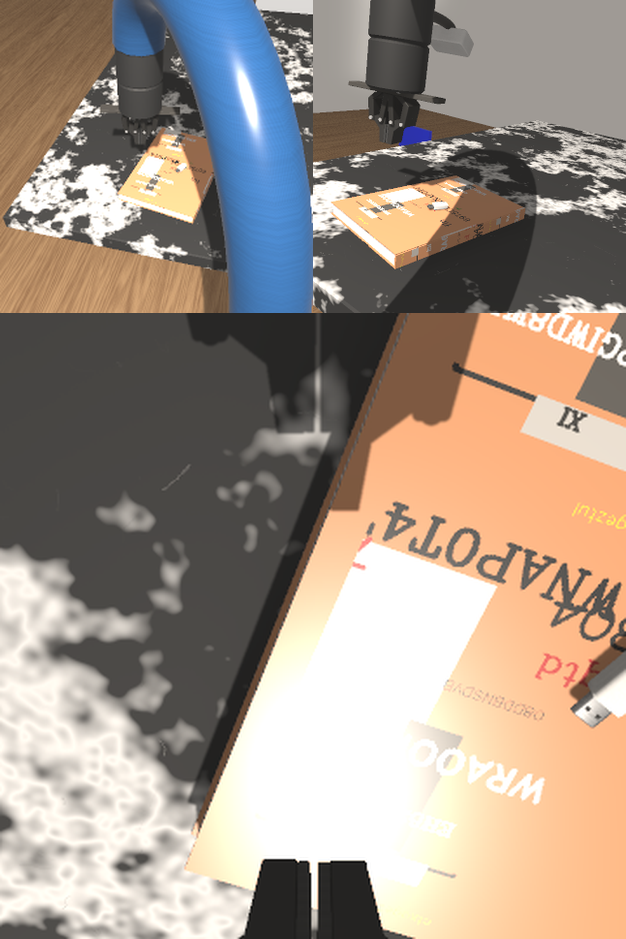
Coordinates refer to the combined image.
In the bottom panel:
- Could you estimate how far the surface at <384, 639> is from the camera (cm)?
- It's 22.1 cm away.
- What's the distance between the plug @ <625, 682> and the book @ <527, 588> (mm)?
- Close to 33 mm.
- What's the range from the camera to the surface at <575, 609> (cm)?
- Depth: 21.7 cm.
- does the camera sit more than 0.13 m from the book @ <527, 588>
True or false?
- true
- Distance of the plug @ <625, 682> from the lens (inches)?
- Depth: 8.5 in.
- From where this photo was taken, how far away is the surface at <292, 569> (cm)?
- 23.1 cm, roughly.
